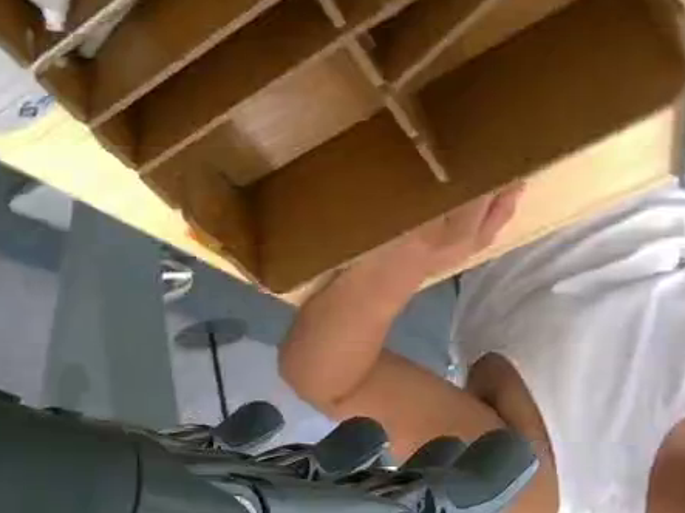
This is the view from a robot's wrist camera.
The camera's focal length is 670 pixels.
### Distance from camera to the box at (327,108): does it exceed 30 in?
no

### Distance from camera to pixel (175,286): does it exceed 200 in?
no

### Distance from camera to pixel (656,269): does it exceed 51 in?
no

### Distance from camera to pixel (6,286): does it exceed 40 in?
yes

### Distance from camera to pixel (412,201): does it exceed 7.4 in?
yes

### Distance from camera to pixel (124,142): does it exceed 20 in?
no

